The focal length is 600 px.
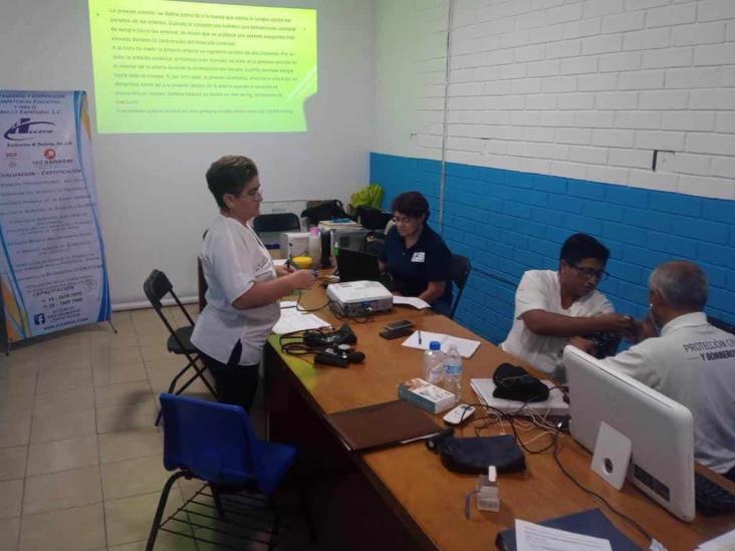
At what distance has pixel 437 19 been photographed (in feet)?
15.2

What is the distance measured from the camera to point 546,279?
2.57 metres

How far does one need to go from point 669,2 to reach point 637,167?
29.8 inches

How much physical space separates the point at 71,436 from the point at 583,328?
2679 mm

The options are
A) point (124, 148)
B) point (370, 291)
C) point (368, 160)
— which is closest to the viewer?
point (370, 291)

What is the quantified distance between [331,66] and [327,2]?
55 cm

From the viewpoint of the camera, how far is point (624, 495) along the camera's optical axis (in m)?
1.53

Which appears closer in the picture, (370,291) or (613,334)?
(613,334)

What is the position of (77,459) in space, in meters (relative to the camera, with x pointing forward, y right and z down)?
(3.02, -1.46, 0.93)

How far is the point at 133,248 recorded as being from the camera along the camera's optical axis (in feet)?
17.1

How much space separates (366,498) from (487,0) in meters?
3.25

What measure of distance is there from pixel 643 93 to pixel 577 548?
7.80ft

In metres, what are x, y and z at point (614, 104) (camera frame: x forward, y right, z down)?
(3.12, 1.28, -0.89)

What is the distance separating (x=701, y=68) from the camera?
104 inches

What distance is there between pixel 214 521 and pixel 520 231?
8.24 feet

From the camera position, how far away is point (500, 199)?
4.07 meters

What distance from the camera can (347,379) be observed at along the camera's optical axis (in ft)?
7.23

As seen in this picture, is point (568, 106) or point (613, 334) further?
point (568, 106)

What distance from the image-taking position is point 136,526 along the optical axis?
8.28 feet

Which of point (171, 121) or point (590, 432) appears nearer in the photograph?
point (590, 432)

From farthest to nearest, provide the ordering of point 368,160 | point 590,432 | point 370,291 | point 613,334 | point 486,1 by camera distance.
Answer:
point 368,160 > point 486,1 > point 370,291 > point 613,334 > point 590,432

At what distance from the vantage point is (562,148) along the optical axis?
3.50m

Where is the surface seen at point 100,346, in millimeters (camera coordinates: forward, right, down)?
(4477, -1990, 532)
